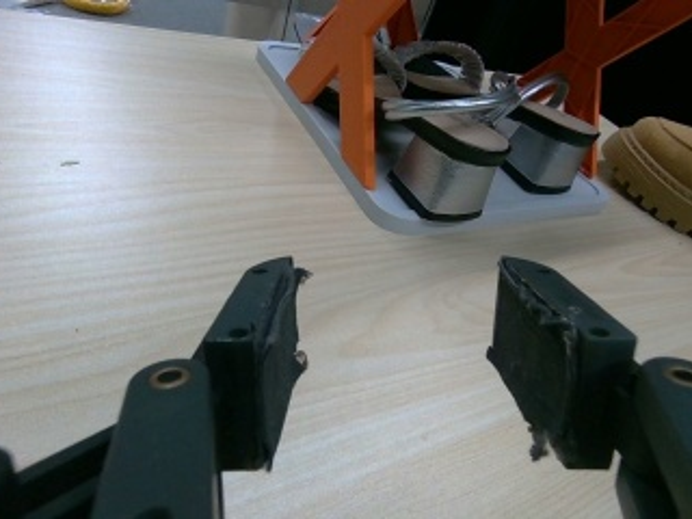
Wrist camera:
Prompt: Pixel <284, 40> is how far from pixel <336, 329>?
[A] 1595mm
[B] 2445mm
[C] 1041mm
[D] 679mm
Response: [A] 1595mm

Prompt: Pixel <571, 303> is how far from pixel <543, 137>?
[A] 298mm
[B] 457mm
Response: [A] 298mm

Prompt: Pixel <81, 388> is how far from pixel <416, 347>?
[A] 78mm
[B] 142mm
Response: [B] 142mm

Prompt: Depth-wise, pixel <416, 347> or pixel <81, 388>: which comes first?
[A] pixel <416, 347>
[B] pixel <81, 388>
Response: [B] pixel <81, 388>

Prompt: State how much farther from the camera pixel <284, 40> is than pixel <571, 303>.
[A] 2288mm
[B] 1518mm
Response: [B] 1518mm

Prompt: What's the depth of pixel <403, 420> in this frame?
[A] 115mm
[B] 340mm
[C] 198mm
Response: [C] 198mm

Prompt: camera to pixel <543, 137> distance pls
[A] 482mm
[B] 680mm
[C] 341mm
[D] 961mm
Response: [C] 341mm

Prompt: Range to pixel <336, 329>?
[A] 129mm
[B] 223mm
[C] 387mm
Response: [B] 223mm

